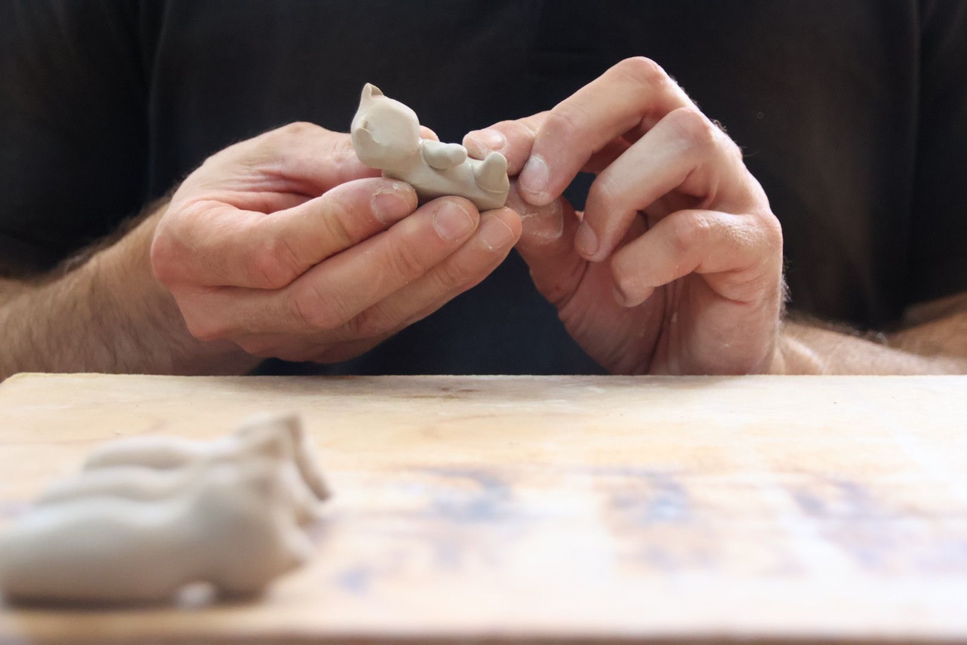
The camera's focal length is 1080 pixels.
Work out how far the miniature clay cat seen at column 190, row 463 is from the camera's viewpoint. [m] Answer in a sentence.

The depth of the miniature clay cat seen at column 190, row 463 is 0.261 m.

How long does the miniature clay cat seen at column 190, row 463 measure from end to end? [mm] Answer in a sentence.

Based on the photo, the length of the miniature clay cat seen at column 190, row 463 is estimated at 65 mm.

